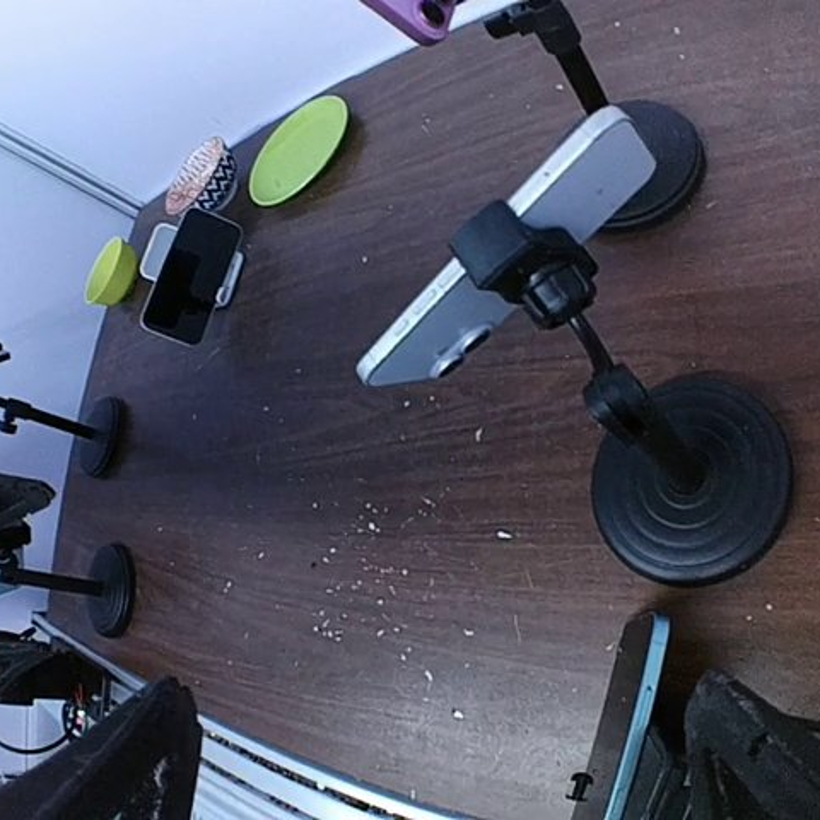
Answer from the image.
(1) Cropping away the half of the image with the slim silver phone at (602,163), which half would be kept, right or left?
Solution: left
(2) Explaining to a person looking back at the camera: is the purple phone at (424,21) on their left or right relative to the slim silver phone at (602,163)?
Solution: right
